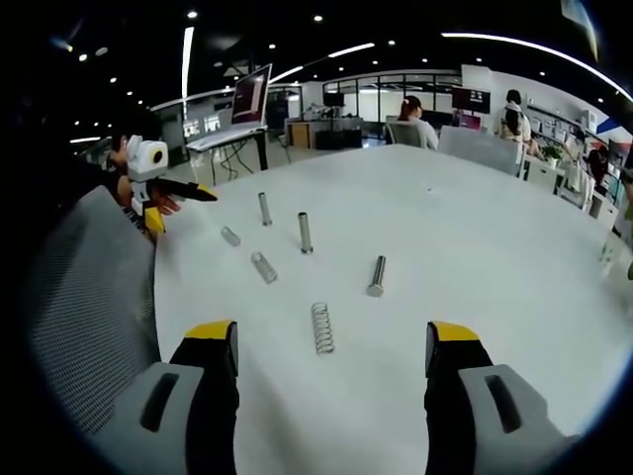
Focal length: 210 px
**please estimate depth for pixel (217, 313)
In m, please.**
0.205 m.

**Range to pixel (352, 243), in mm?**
305 mm.

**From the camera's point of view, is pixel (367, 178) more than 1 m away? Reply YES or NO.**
NO.

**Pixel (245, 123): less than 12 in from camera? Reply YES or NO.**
NO.

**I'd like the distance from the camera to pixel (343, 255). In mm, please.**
283 mm.

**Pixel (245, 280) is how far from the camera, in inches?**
9.8 in.

